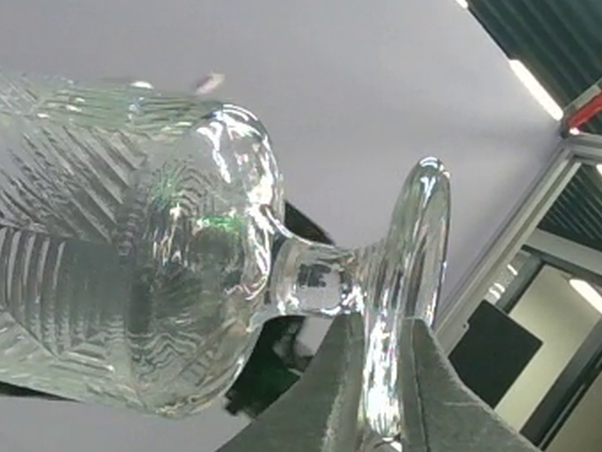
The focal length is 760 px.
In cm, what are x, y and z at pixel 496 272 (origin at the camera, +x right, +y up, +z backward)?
(27.4, -6.4, -103.6)

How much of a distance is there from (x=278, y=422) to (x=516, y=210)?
3.315 ft

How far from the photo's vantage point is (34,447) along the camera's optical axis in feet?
2.857

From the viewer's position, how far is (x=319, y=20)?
89.8 cm

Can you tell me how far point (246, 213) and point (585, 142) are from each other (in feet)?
3.227

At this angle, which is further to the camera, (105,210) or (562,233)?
(562,233)

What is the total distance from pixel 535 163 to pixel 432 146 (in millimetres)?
177

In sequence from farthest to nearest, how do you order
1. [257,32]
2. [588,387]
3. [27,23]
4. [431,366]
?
[588,387] > [257,32] > [27,23] > [431,366]

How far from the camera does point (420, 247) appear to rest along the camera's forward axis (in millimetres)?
142

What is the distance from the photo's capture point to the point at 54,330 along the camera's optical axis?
5.63 inches

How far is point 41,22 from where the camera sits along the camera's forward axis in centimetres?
79.5

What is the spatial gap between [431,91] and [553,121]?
0.695 feet

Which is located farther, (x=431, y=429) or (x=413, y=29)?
(x=413, y=29)

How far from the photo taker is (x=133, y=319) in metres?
0.139

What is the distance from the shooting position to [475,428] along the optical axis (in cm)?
8.8

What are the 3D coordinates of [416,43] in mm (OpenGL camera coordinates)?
(148, 230, -952)

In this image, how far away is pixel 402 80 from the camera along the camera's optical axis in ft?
3.133
